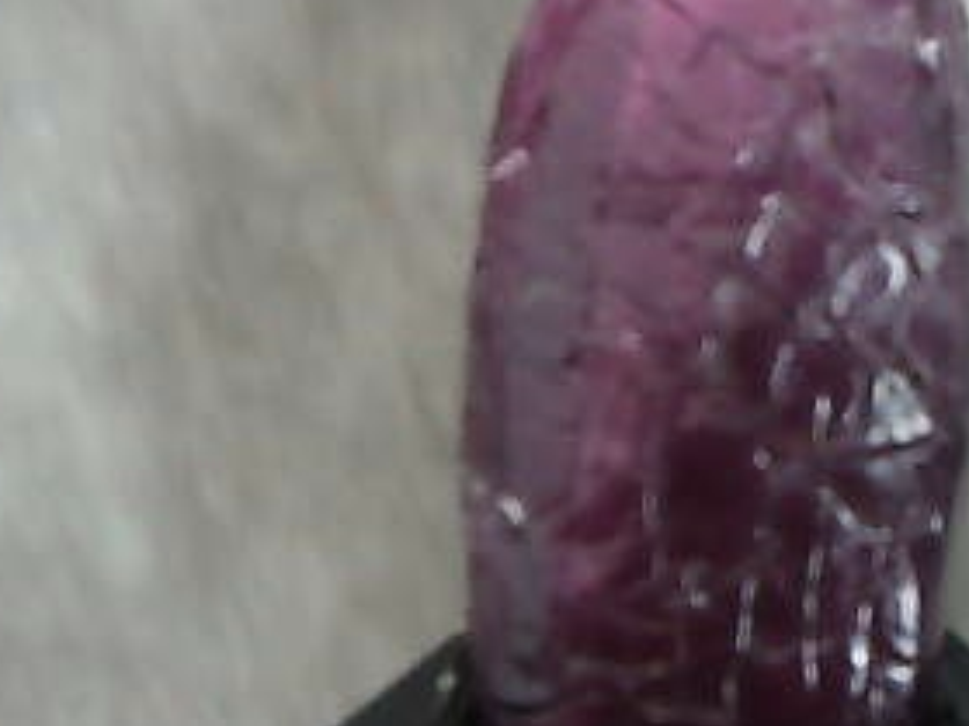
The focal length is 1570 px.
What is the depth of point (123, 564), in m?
0.149
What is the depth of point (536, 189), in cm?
10.8
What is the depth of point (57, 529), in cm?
14.9
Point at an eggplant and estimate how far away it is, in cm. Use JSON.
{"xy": [724, 429], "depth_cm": 10.3}
